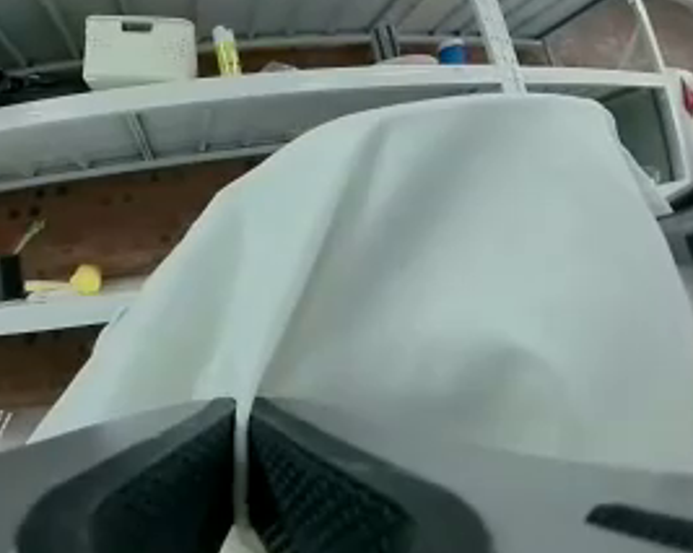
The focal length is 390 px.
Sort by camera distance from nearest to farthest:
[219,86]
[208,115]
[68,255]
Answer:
[219,86] < [208,115] < [68,255]

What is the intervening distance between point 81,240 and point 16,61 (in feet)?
2.298

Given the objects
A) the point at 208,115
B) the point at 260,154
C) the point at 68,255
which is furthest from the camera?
the point at 260,154

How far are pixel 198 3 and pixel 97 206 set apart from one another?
2.556 feet

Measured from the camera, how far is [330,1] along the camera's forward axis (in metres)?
1.152

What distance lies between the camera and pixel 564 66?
6.646 feet

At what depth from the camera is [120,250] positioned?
1.214 m

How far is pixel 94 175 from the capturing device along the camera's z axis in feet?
3.717

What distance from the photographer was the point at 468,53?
1694 mm

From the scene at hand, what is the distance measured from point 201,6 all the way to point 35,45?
585mm

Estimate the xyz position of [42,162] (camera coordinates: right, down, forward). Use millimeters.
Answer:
(-881, -320, 887)

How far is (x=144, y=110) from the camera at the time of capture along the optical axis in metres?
0.668

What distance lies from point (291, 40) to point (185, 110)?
0.821 m

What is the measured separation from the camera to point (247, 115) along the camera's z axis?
0.939 m

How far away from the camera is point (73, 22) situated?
0.825 metres

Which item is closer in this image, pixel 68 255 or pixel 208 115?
pixel 208 115

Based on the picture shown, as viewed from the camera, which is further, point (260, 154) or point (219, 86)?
point (260, 154)

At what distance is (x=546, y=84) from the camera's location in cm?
107.8

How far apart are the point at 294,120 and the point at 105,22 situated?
60.3cm

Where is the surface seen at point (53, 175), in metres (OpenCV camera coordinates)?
(-0.990, -0.328, 1.057)

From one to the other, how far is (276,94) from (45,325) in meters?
0.682

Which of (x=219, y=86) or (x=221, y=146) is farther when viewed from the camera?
(x=221, y=146)

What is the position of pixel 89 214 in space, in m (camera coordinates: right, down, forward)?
(-0.886, -0.200, 1.156)
